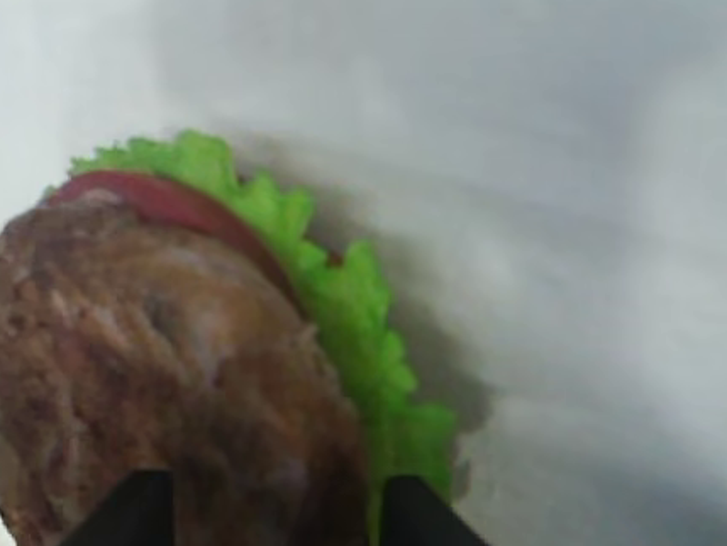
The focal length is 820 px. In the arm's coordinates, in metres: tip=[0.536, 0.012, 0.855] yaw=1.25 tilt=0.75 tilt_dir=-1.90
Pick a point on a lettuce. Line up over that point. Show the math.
Lettuce: at (344, 295)
Spot straight below the gripper: (284, 515)
Gap right in the picture ≈ -0.004 m
Gap up in the picture ≈ 0.029 m
Picture right, in the arm's axes = (cos(yaw), sin(yaw)) = (cos(1.25), sin(1.25)) = (0.315, 0.949)
Picture up, in the arm's axes = (-sin(yaw), cos(yaw)) = (-0.949, 0.315)
Move = gap right · picture right + gap up · picture up = -0.004 · (0.315, 0.949) + 0.029 · (-0.949, 0.315) = (-0.029, 0.005) m
Goal = tip + move = (0.536, 0.012) + (-0.029, 0.005) = (0.507, 0.017) m
Length of the move = √((-0.029)² + 0.005²) = 0.029 m
Lined up to begin with (within 0.02 m)? 0.029 ≥ 0.02, so no
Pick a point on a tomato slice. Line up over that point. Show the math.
Tomato slice: at (160, 200)
Spot straight below the gripper: (284, 515)
Gap right in the picture ≈ -0.032 m
Gap up in the picture ≈ 0.041 m
Picture right, in the arm's axes = (cos(yaw), sin(yaw)) = (cos(1.25), sin(1.25)) = (0.315, 0.949)
Picture up, in the arm's axes = (-sin(yaw), cos(yaw)) = (-0.949, 0.315)
Move = gap right · picture right + gap up · picture up = -0.032 · (0.315, 0.949) + 0.041 · (-0.949, 0.315) = (-0.049, -0.017) m
Goal = tip + move = (0.536, 0.012) + (-0.049, -0.017) = (0.487, -0.005) m
Length of the move = √((-0.049)² + (-0.017)²) = 0.052 m
Lined up to begin with (within 0.02 m)? 0.052 ≥ 0.02, so no
